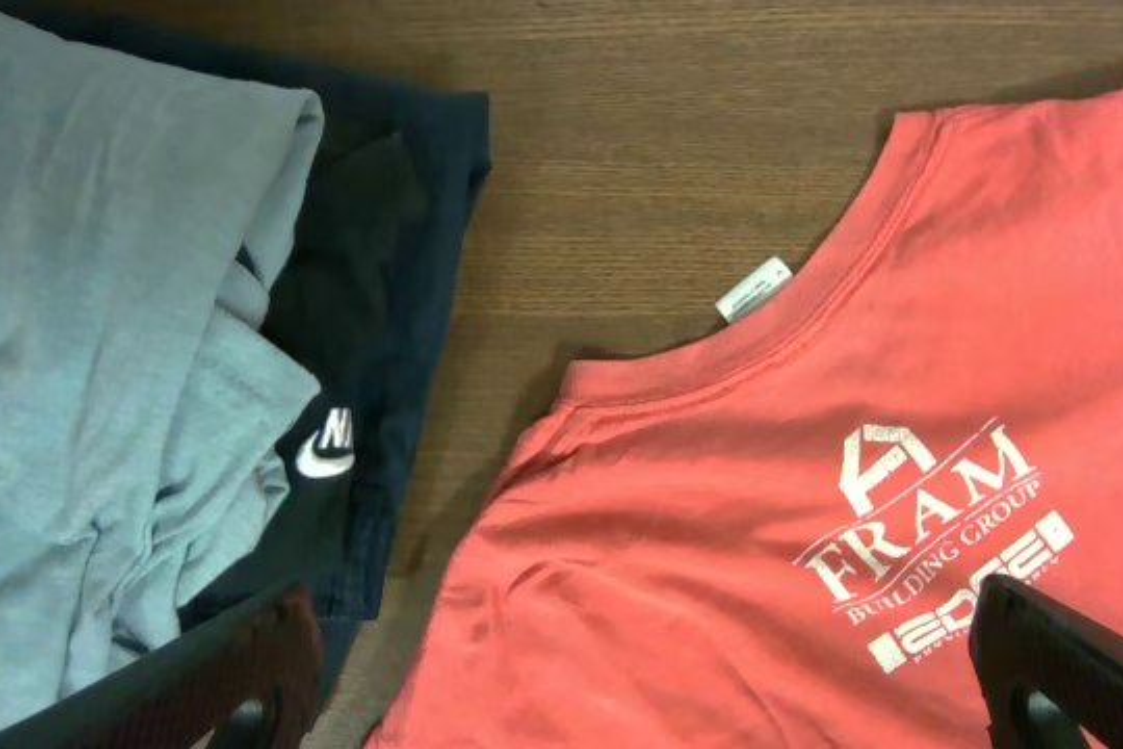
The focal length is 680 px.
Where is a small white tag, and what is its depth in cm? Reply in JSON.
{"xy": [770, 277], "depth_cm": 28.5}
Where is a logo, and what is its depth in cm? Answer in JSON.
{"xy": [319, 467], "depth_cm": 23.6}
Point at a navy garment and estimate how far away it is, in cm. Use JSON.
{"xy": [327, 539], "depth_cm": 24.1}
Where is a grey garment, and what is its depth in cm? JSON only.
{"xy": [146, 157], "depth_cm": 19.5}
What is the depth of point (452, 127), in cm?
24.2
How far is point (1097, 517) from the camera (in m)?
0.28
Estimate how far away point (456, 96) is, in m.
0.24
